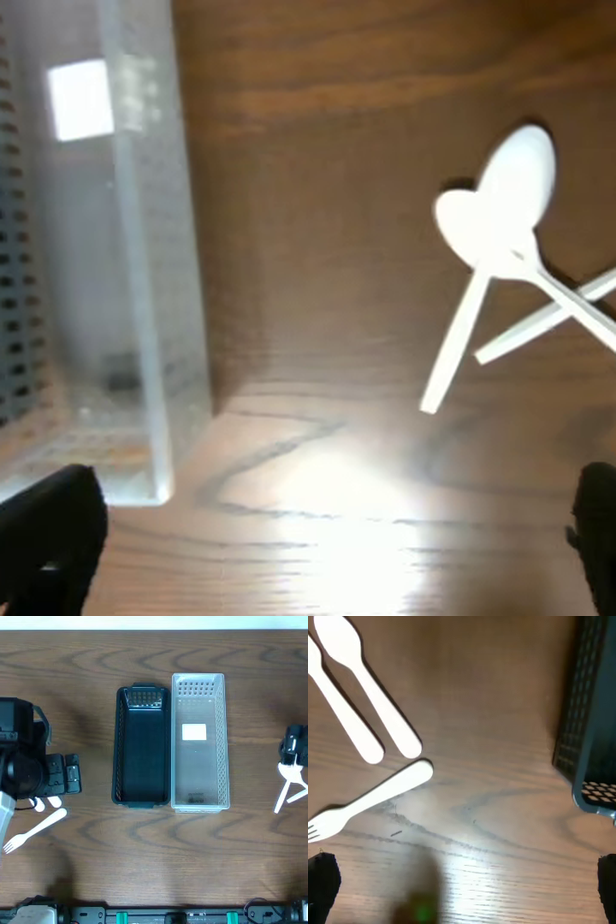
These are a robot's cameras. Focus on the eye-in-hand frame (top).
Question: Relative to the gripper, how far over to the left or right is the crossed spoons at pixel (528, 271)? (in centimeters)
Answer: Right: 11.0 centimeters

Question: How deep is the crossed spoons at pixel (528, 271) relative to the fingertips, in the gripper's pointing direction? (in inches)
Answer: 8.7 inches

